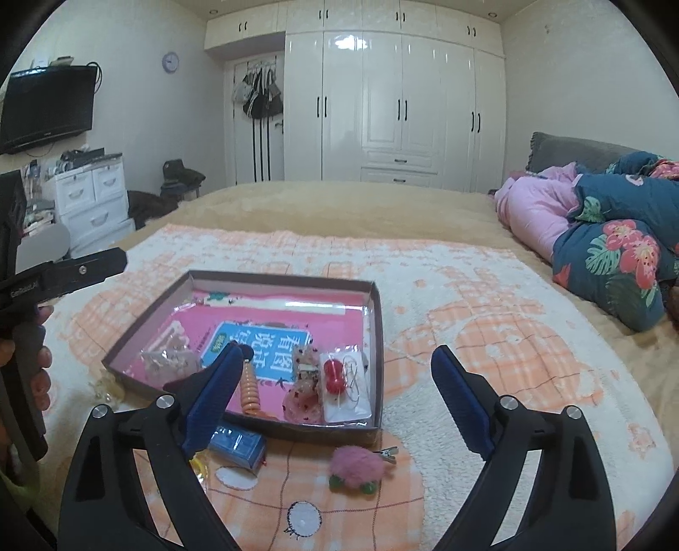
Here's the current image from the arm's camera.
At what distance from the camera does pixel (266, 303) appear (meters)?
approx. 0.373 m
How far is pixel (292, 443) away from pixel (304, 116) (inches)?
approx. 108.0 in
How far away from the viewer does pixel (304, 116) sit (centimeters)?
approx. 225.2 cm
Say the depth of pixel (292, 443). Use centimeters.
approx. 19.1 cm
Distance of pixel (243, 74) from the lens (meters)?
approx. 2.425 m
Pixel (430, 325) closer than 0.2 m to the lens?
no
